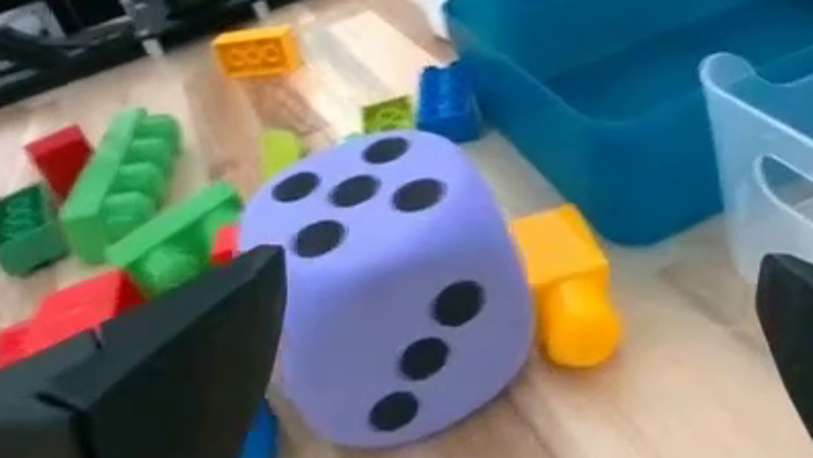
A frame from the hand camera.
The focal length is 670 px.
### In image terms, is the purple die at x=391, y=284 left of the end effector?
Yes

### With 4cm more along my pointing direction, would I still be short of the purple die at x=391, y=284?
Yes

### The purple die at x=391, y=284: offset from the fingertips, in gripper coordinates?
Left by 3.1cm, then down by 4.4cm, then forward by 7.1cm

